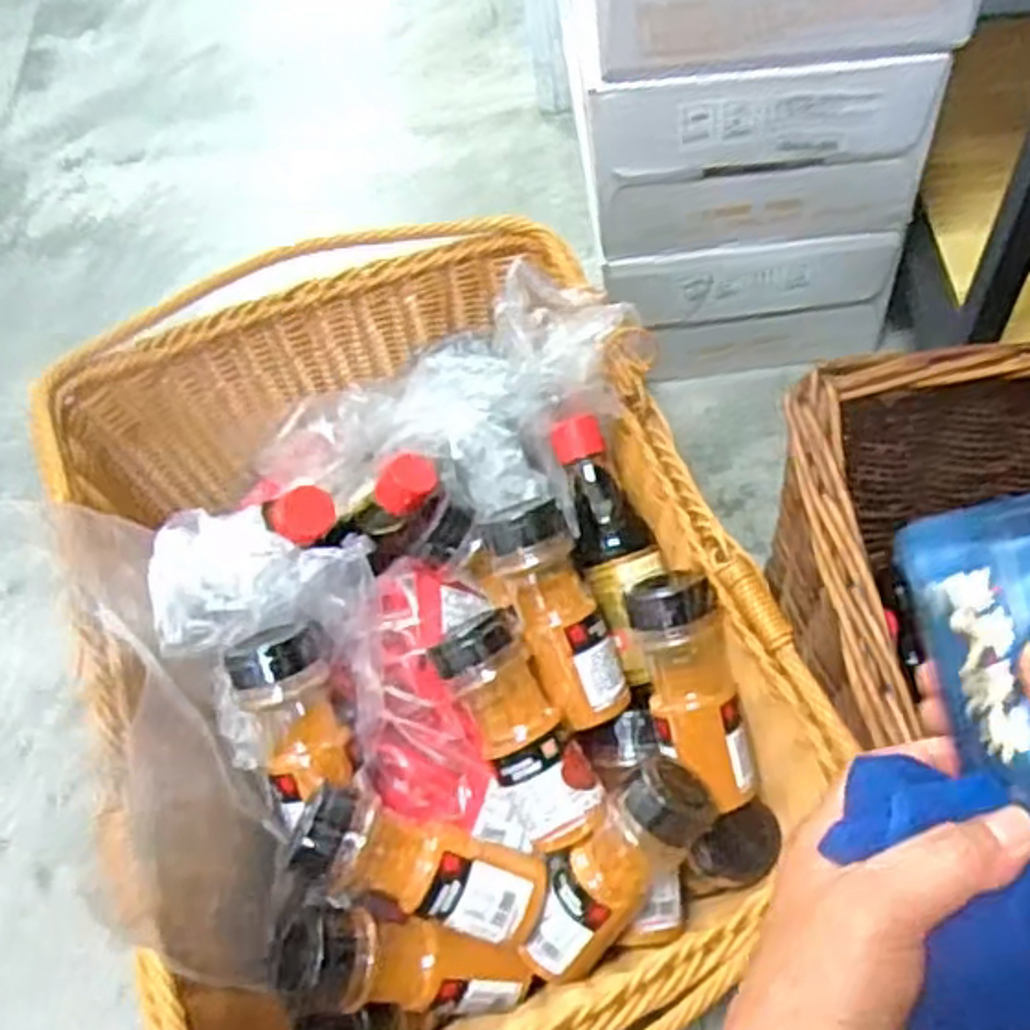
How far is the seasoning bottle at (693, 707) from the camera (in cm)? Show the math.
Endpoints: (665, 572), (723, 813)
Actual span ≈ 13.7 cm
Apparent span = √((723 − 665)² + (813 − 572)²) = 248 px
Focal length ≈ 1060 px
Depth = focal length × actual span / apparent span = 1060 × 13.7 / 248 = 58.6 cm
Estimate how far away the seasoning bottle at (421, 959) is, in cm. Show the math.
Endpoints: (273, 964), (531, 968)
Actual span ≈ 13.2 cm
Apparent span = √((531 − 273)² + (968 − 964)²) = 258 px
Depth = focal length × actual span / apparent span = 1060 × 13.2 / 258 = 54.2 cm
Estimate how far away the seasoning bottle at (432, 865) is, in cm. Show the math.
Endpoints: (296, 823), (538, 917)
Actual span ≈ 13.2 cm
Apparent span = √((538 − 296)² + (917 − 823)²) = 260 px
Depth = focal length × actual span / apparent span = 1060 × 13.2 / 260 = 53.8 cm
